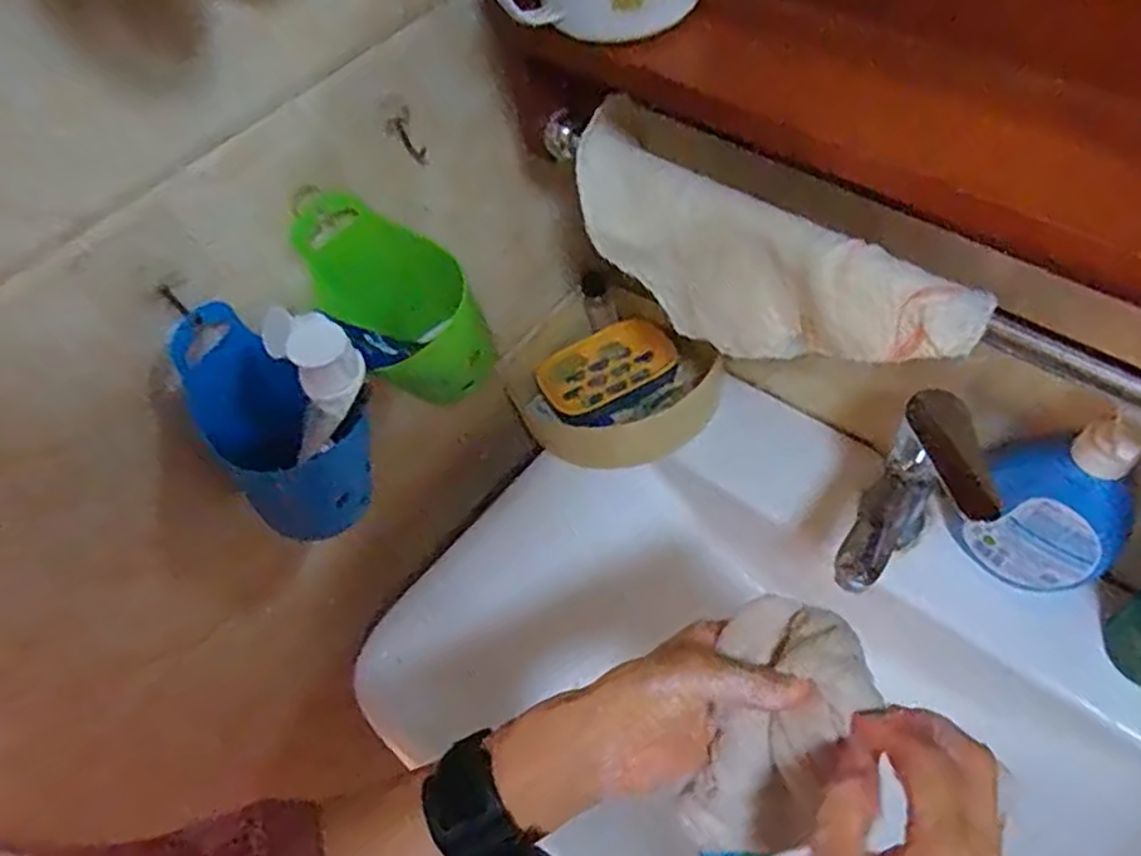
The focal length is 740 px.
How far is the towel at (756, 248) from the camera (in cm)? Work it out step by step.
Endpoints: (575, 153), (975, 347)
Real span ≈ 27.3 cm
Apparent span = √((975 − 575)² + (347 − 153)²) = 445 px
Depth = focal length × real span / apparent span = 740 × 27.3 / 445 = 45.4 cm
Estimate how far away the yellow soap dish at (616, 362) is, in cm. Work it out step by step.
Endpoints: (541, 394), (671, 339)
Real span ≈ 13.7 cm
Apparent span = √((671 − 541)² + (394 − 339)²) = 141 px
Depth = focal length × real span / apparent span = 740 × 13.7 / 141 = 71.9 cm
